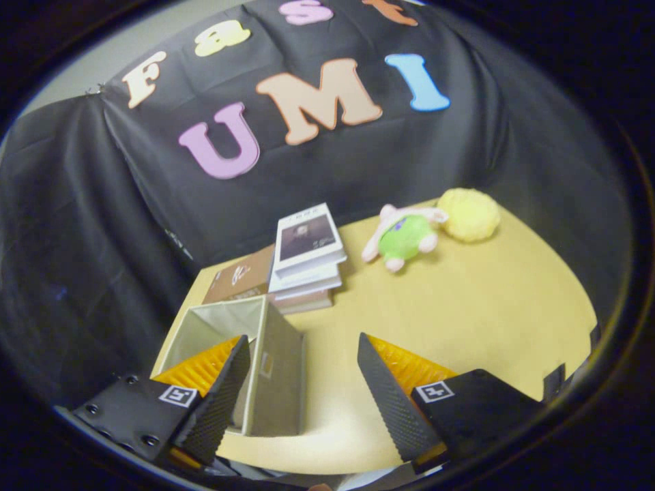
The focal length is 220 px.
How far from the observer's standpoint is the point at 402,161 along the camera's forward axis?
2.530ft

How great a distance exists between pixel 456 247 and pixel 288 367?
50.2 cm

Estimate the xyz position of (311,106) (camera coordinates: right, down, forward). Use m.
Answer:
(-0.043, -0.568, 0.649)

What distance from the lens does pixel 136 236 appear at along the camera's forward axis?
2.391 ft

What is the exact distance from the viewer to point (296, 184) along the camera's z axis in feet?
2.759

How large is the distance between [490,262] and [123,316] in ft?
3.919

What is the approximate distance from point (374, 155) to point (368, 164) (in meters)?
0.049

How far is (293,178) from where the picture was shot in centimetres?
82.7

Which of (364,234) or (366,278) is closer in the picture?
(366,278)

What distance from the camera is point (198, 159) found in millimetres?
748

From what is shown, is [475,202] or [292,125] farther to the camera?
[292,125]

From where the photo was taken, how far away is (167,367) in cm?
25.9

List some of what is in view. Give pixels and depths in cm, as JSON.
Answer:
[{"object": "desk", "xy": [479, 307], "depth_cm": 35.4}, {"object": "plush toy", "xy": [405, 237], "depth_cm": 48.4}]

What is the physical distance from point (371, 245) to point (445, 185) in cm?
51.6

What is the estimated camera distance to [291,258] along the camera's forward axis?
533 mm

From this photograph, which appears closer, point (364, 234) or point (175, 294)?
point (364, 234)

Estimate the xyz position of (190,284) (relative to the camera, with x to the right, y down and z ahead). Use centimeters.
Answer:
(-69.9, 22.2, 97.4)

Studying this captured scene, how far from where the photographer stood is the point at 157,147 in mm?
680
